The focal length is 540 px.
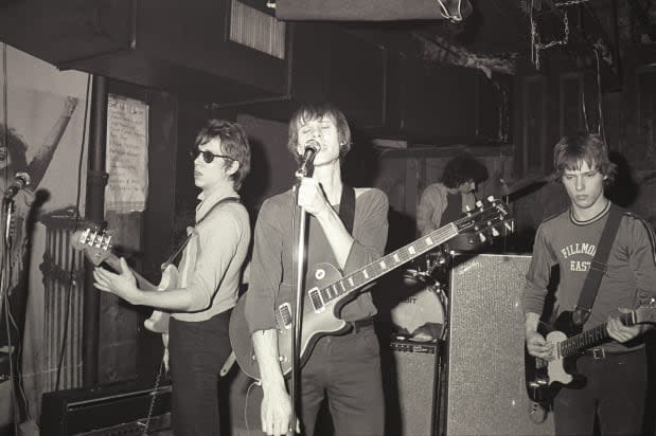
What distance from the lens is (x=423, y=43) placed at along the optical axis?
25.3ft

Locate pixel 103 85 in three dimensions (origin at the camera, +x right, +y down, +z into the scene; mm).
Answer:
(-1562, -925, 3769)

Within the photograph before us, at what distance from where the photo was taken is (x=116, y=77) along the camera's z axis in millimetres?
3738

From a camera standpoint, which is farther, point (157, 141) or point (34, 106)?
point (157, 141)

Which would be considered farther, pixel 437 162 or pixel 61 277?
pixel 437 162

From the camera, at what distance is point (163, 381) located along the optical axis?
10.8 ft

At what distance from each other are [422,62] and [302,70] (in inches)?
79.0

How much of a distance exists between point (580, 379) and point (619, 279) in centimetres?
52

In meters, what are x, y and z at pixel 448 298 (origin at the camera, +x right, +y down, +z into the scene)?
(0.79, 0.53, 3.54)

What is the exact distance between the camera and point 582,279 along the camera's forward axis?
271 cm

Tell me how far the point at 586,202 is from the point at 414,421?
1840mm

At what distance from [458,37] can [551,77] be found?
1365mm

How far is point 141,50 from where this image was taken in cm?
302

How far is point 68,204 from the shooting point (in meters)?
3.81

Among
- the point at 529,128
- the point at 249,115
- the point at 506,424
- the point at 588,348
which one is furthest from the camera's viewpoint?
the point at 529,128

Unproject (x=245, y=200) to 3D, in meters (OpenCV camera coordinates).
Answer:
(-0.77, -0.16, 5.03)

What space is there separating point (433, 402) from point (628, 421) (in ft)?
4.44

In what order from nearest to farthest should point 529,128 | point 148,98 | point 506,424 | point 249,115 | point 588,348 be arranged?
point 588,348
point 506,424
point 148,98
point 249,115
point 529,128

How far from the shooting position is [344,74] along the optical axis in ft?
15.8

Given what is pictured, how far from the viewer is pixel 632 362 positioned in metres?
2.53

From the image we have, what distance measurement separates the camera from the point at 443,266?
3978 mm

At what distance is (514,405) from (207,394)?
6.53ft
